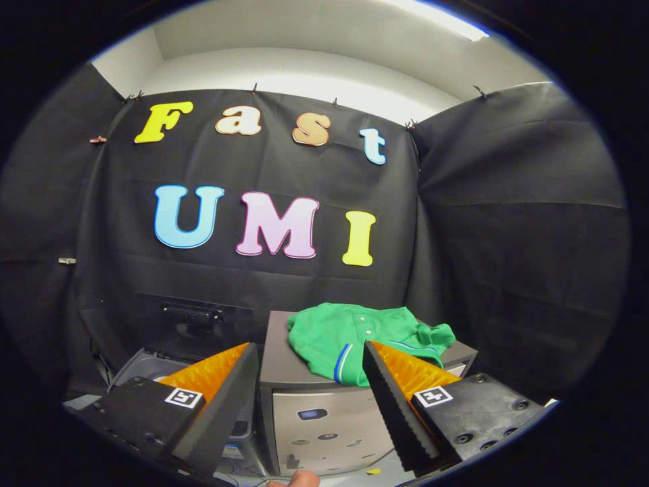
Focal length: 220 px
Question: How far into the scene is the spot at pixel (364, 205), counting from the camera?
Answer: 1120 millimetres

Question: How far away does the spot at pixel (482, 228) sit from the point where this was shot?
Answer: 793 millimetres

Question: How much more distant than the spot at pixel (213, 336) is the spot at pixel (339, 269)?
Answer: 562 millimetres

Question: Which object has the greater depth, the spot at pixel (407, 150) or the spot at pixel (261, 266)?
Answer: the spot at pixel (407, 150)

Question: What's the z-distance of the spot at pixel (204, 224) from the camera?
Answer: 836 millimetres

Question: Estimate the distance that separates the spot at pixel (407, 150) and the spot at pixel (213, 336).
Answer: 1443 millimetres

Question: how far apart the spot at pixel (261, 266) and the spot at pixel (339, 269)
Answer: 367 millimetres

